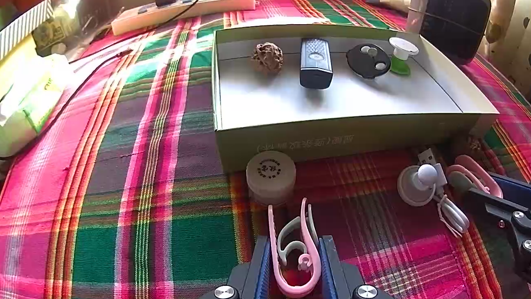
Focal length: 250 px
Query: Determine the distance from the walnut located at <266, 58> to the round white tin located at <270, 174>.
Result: ~0.119 meters
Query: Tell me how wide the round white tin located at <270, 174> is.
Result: ~0.026 meters
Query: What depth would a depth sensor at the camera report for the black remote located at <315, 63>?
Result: ~0.194 meters
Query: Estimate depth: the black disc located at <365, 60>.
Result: ~0.220 meters
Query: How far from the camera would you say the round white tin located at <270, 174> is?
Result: ~0.133 meters
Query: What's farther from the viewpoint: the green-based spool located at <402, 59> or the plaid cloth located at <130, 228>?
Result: The green-based spool
